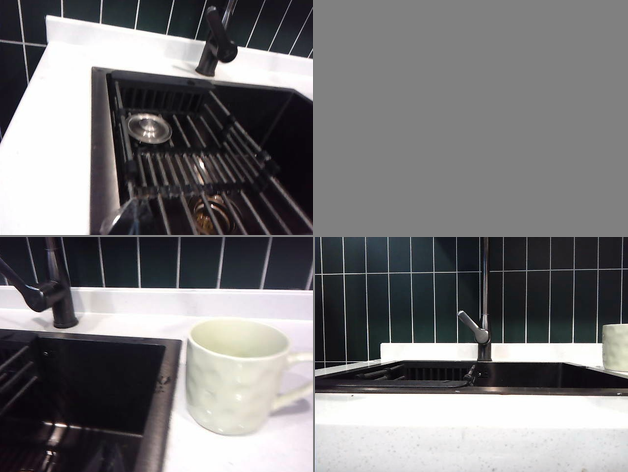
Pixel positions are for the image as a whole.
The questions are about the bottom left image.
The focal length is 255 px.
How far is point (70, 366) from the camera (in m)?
0.469
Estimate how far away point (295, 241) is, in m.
0.438
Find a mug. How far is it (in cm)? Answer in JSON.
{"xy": [234, 377], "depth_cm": 21.4}
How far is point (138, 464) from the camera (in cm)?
22.4
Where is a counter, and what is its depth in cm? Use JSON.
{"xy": [223, 461], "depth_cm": 23.0}
